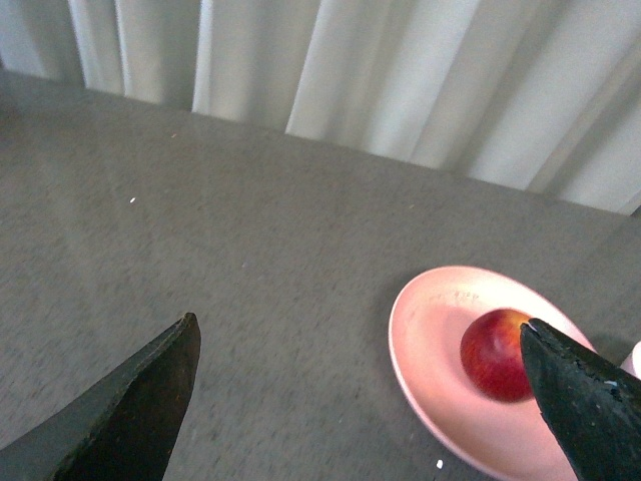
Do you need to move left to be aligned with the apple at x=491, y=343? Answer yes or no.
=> no
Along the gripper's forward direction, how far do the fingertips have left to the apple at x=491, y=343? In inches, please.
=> 7.0 in
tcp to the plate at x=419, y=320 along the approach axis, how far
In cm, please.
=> 24.7 cm
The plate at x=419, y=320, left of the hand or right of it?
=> right
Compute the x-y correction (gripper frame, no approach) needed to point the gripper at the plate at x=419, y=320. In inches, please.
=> right by 3.8 in, down by 8.2 in
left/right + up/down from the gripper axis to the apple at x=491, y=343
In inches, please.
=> right by 5.5 in, down by 6.9 in
